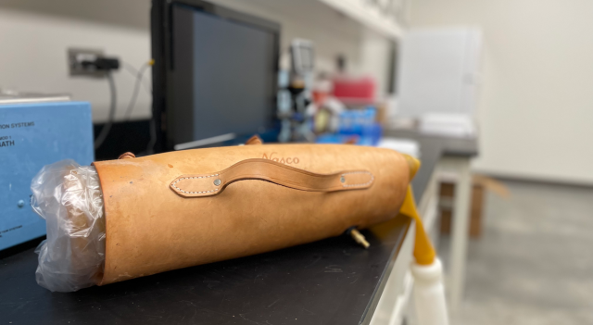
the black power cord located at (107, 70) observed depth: 120 cm
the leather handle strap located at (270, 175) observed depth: 64 cm
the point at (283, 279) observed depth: 66 cm
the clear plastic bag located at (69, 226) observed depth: 58 cm
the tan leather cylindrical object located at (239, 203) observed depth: 65 cm
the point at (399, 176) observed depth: 78 cm
